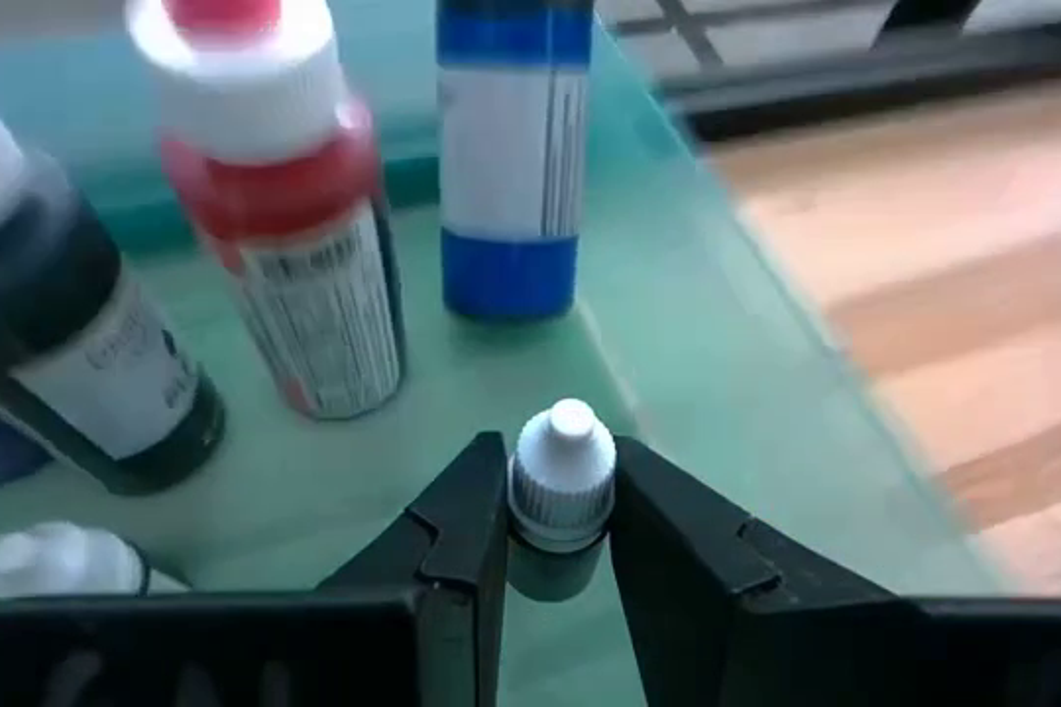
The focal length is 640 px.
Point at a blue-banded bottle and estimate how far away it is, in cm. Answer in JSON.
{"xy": [511, 160], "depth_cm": 14.2}
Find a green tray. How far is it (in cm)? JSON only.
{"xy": [667, 295], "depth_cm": 18.8}
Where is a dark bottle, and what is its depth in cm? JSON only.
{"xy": [46, 325], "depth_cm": 9.7}
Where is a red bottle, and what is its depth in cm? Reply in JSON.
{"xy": [301, 256], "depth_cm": 10.9}
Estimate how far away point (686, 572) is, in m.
0.072
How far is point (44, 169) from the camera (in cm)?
9.5
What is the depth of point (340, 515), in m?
0.150
